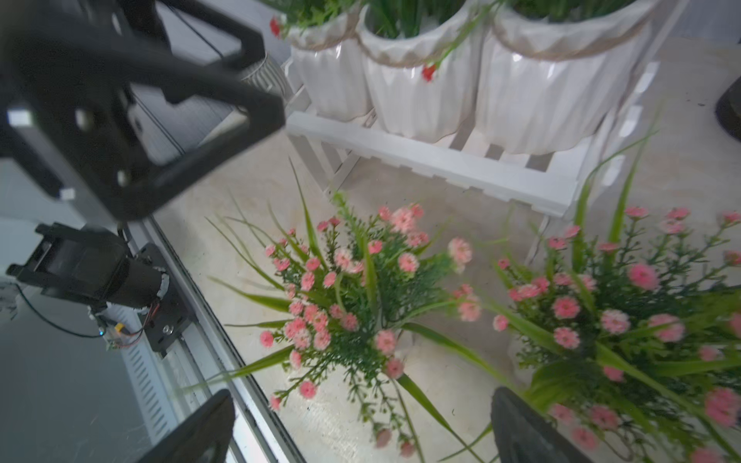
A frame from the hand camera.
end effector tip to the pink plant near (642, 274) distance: 16 centimeters
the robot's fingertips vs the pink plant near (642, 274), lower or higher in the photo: lower
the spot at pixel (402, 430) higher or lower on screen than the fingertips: lower
